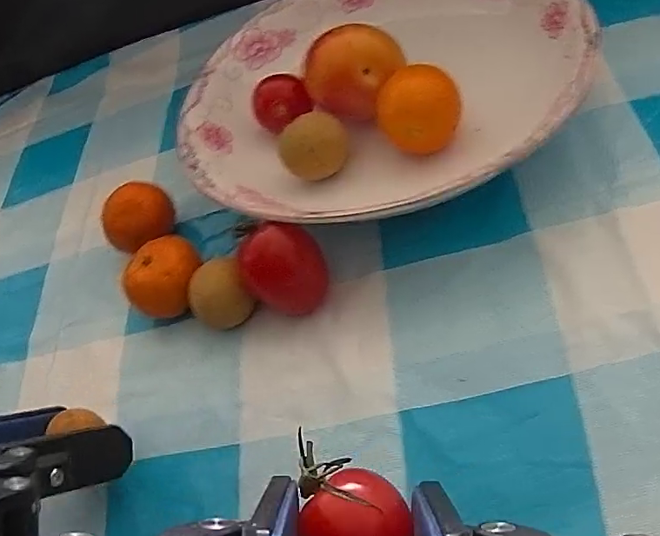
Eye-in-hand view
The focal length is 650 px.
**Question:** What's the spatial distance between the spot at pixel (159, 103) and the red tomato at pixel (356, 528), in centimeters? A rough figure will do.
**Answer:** 30 centimetres

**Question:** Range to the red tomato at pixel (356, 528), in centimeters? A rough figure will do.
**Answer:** 12 centimetres

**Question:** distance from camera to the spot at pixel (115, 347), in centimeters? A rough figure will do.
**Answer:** 26 centimetres

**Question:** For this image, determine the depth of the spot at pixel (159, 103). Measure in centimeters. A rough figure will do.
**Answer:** 36 centimetres

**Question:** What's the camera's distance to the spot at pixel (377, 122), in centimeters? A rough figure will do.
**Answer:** 27 centimetres

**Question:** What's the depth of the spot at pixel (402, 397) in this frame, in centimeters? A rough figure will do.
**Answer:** 20 centimetres

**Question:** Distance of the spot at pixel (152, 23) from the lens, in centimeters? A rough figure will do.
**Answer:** 40 centimetres

